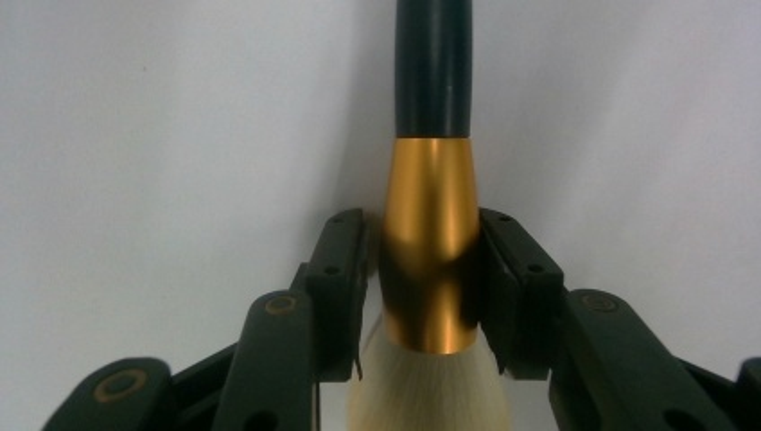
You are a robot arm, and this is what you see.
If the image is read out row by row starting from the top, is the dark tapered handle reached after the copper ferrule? no
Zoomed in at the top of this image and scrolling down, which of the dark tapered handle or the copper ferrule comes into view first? the dark tapered handle
